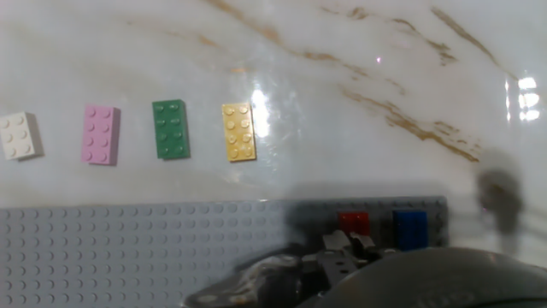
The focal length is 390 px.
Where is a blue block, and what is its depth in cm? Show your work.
Position in the image: (408, 221)
Endpoints: (394, 230), (427, 230)
Size in the image = 427 - 394 = 33 px
Physical size ≈ 1.7 cm
Depth = focal length × physical size / size in the image = 390 × 1.7 / 33 = 20.1 cm
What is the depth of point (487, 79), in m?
0.23
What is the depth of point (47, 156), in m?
0.22
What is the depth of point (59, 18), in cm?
22.4
